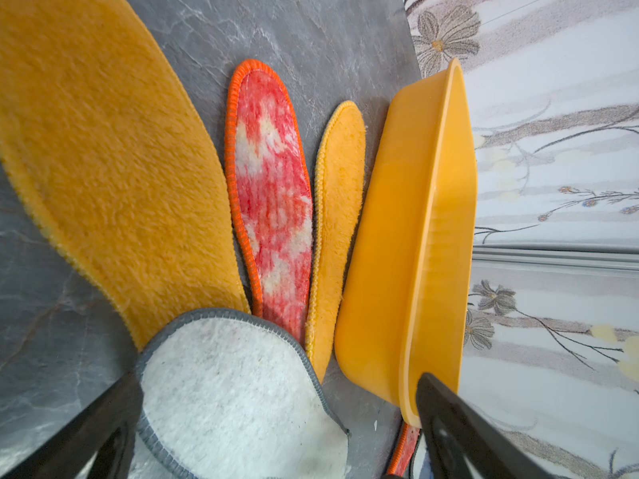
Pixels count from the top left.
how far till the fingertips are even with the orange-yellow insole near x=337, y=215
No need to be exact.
15 cm more.
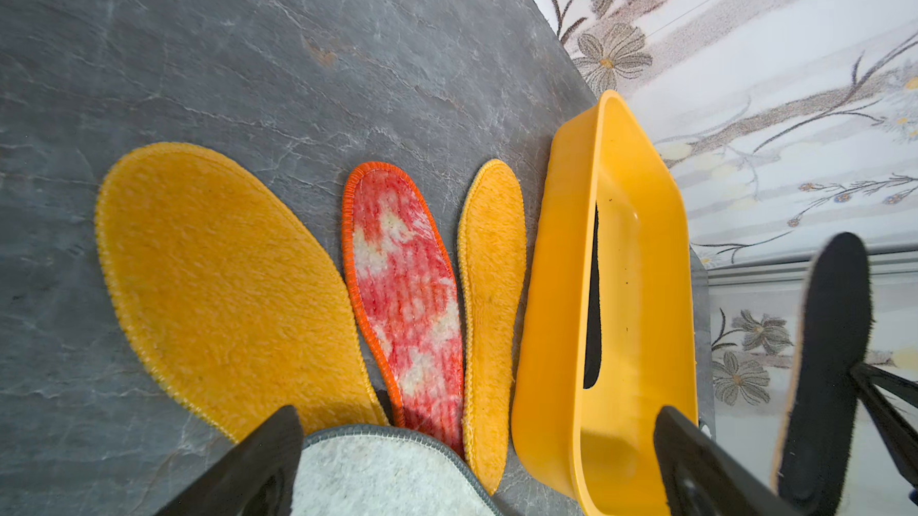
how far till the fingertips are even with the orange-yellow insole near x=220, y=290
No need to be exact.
6 cm more.
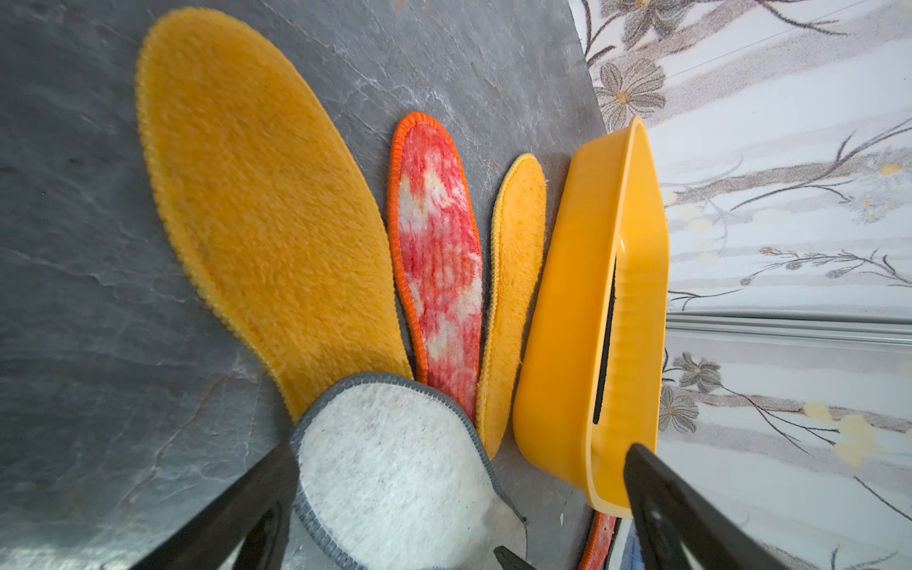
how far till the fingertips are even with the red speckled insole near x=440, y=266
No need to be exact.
11 cm more.
